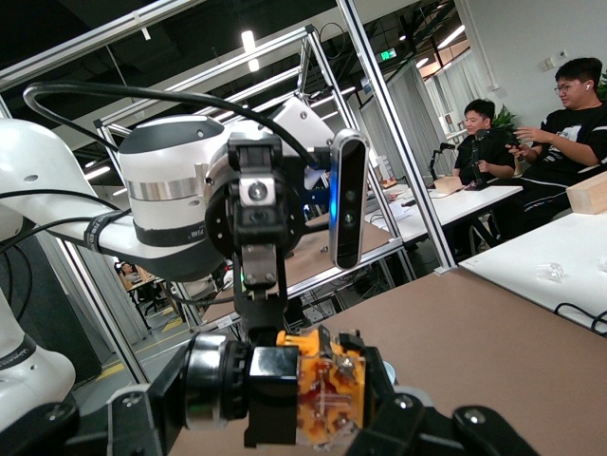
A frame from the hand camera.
Prompt: If I'm looking through this camera, how far away is the spot at (509, 214)? Use metres.
Response: Roughly 2.272 m

Prompt: distance camera the spot at (193, 231)
Use metres.
Response: Roughly 0.292 m

Prompt: Can you tell how far the point seen at (319, 395) is from the camera? Use metres.
Response: Roughly 0.126 m

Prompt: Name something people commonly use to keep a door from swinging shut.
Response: A doorstop

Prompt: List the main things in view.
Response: White robot arm, metal frame, tables, two seated people, gripper parts, cables

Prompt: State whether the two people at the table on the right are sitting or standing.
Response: Sitting

Prompt: Would the spot at (415, 297) be farther from the viewpoint than the spot at (273, 336)? True or false?
Response: True

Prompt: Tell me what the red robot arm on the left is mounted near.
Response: The robot arm on the left is white, not red, and it is near a metal frame.

